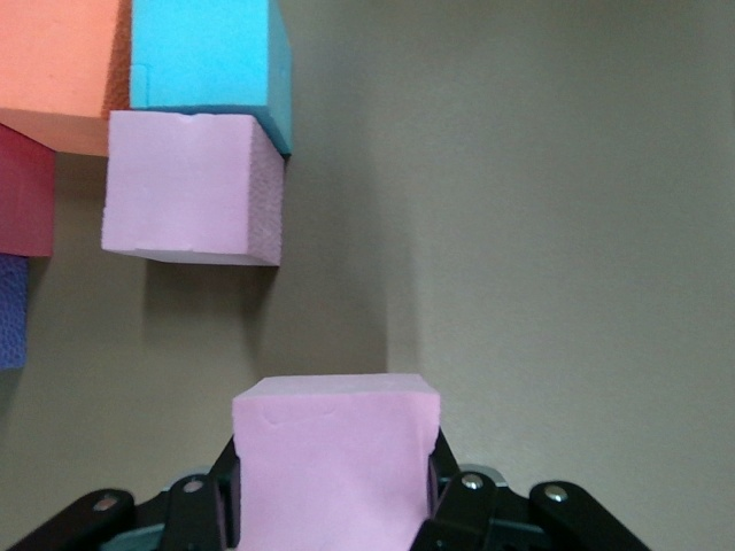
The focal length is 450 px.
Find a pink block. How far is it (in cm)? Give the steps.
Pixel: (333, 448)
Edges: (241, 462), (427, 462)
Size in the image = 427 - 241 = 186 px
True size ≈ 5.3 cm
Depth = focal length · true size / size in the image = 450 · 5.3 / 186 = 12.8 cm
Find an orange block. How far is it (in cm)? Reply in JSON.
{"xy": [64, 60], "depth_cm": 18.8}
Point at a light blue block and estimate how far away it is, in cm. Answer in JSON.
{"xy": [208, 56], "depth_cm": 18.8}
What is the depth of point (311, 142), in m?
0.245
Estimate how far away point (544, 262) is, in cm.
24.0
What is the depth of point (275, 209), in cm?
22.6
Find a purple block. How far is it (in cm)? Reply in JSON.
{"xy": [14, 266], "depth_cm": 23.0}
